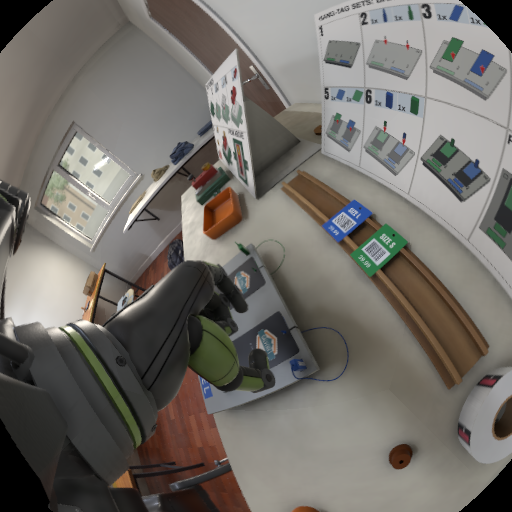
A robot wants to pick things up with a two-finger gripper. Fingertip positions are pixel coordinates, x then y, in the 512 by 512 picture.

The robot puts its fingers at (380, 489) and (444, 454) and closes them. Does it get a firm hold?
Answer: No

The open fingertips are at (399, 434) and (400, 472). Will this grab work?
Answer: Yes

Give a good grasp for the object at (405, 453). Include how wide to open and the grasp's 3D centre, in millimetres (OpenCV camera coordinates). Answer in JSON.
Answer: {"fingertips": [[378, 460], [422, 445]], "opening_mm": 45, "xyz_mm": [135, 185, 77]}

